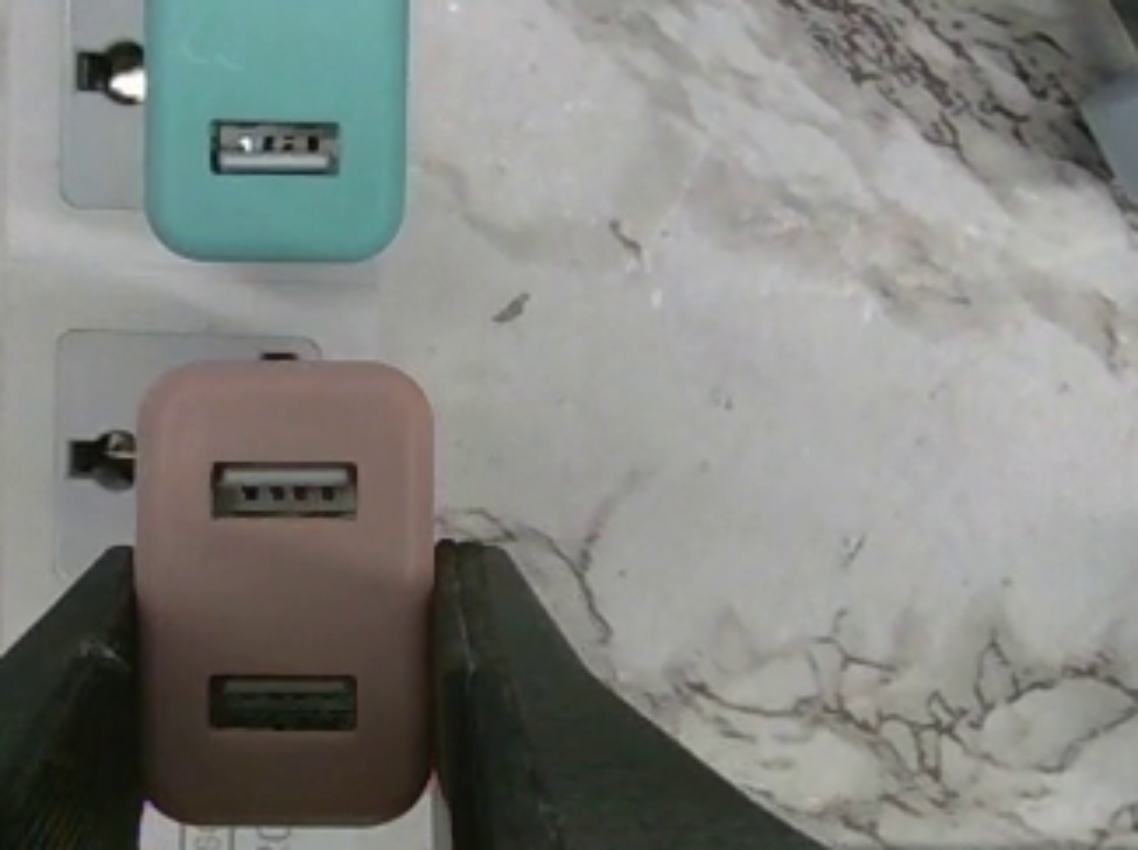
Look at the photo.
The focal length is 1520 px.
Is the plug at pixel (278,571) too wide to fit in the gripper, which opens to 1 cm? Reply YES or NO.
YES
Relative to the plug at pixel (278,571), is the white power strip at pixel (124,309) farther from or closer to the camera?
farther
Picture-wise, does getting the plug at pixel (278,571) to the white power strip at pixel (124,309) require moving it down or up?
up
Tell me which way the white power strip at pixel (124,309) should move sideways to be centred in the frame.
right
